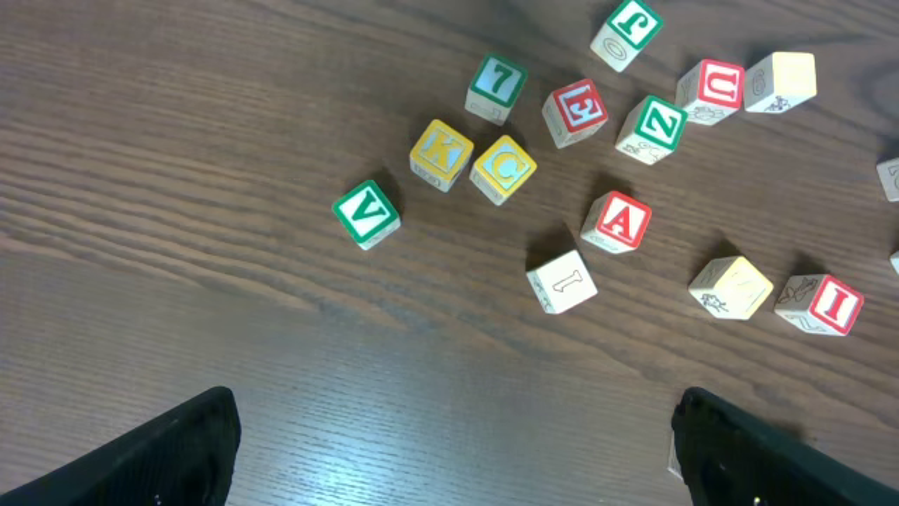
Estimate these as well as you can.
> left or right: which way does the wooden cube seen at 732,288 go to reach the yellow cube seen at 503,167?
A: right
B: left
B
> With the gripper camera view in mind, would the yellow cube seen at 503,167 be narrower than 2cm?
A: No
B: Yes
A
> Is the wooden cube seen at 732,288 too wide relative to a 6cm gripper opening?
A: No
B: Yes
A
> Vertical direction only, in the image: which way is the wooden cube seen at 732,288 from the yellow cube seen at 503,167, up or down?
A: down
B: up
A
